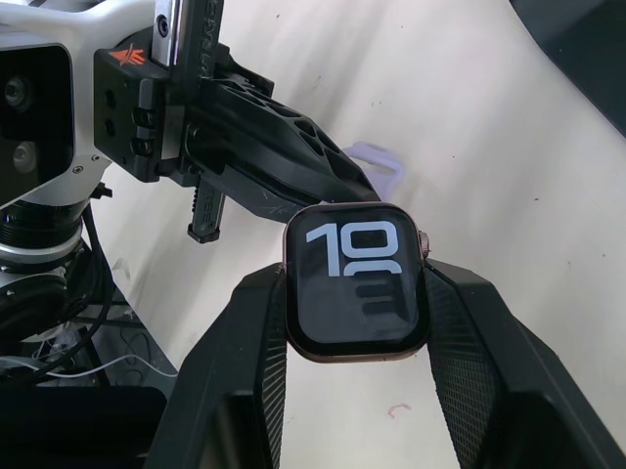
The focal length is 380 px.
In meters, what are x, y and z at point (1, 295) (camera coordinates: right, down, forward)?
(-0.208, 0.042, 0.251)

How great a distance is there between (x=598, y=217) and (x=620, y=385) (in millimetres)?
63

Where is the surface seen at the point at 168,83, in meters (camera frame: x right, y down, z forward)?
(-0.042, -0.043, 0.110)

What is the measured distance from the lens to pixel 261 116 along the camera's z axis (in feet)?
0.358

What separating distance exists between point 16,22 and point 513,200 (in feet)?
0.617

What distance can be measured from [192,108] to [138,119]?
16mm

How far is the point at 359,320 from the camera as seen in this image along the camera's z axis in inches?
3.46

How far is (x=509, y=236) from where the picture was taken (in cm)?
16.9

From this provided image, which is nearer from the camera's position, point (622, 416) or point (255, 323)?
point (255, 323)

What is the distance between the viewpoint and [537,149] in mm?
171

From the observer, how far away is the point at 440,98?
0.208m

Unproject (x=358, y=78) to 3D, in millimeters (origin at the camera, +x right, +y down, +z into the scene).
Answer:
(30, -101, 250)

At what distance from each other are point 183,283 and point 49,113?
22.6cm

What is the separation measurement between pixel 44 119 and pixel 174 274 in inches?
9.29

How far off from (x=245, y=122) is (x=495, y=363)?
8.8cm

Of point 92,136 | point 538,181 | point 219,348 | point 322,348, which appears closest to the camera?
point 219,348

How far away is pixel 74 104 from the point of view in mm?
113

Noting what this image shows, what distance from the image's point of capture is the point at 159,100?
0.361ft

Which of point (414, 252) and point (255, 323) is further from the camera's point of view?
point (414, 252)

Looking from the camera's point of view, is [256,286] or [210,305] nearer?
[256,286]

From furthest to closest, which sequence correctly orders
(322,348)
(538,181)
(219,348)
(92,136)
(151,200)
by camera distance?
1. (151,200)
2. (538,181)
3. (92,136)
4. (322,348)
5. (219,348)

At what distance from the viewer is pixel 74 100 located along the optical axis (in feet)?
0.370

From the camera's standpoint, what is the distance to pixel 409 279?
9.2 cm
